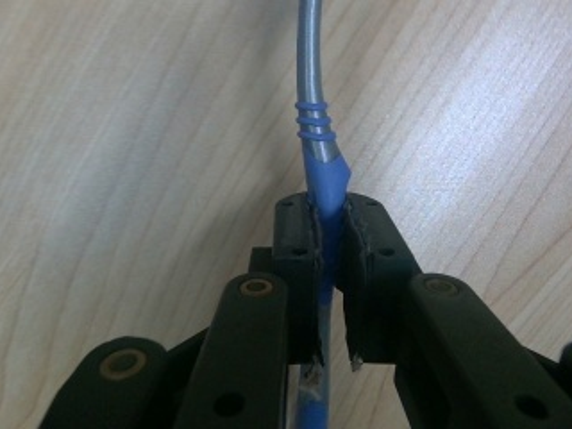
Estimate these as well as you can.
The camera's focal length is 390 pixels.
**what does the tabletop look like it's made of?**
wood or wood-look laminate

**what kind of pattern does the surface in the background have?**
wood grain streaks

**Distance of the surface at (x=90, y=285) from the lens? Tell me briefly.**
12.6 centimeters.

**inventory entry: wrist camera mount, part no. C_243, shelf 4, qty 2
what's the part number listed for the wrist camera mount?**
the part number is C_243.

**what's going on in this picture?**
a black gripper is holding a slim blue and silvery-grey handle-like object over a light surface with a wood grain look.

